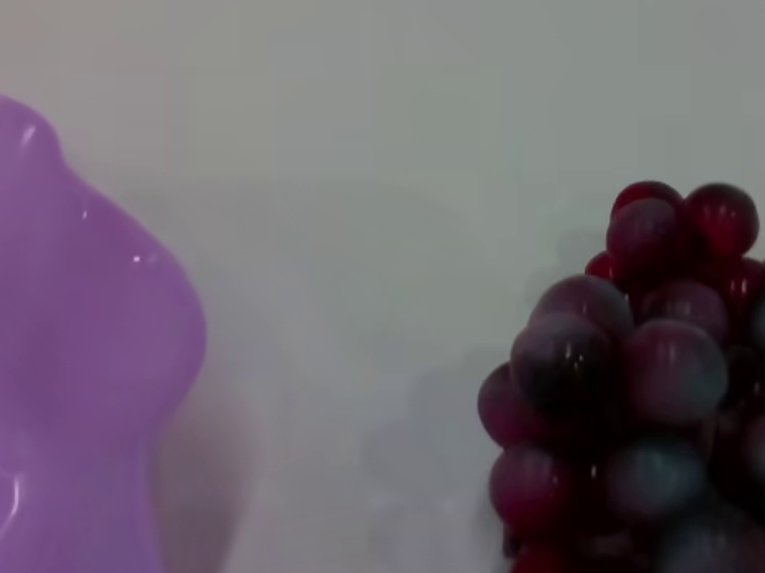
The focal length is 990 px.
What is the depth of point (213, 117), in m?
0.309
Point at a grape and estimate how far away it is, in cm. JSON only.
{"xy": [688, 413], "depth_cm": 17.7}
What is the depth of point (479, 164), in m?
0.294
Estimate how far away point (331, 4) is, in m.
0.346
